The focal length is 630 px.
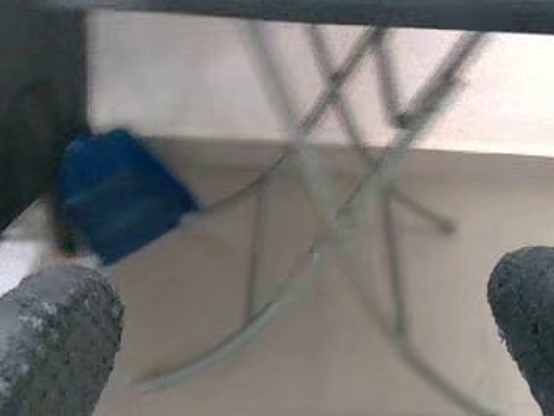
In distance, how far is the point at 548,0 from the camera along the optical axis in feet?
1.028

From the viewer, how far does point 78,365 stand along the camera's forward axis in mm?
83

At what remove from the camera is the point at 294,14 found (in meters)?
0.320

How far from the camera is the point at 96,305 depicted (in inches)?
3.62

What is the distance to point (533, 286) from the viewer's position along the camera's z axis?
9.2 centimetres

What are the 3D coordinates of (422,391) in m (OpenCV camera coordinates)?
(0.212, 0.267, 0.906)

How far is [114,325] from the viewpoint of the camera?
3.92 inches

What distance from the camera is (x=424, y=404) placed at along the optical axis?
0.892 meters

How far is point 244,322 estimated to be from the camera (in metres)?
0.987

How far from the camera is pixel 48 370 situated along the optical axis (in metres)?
0.074
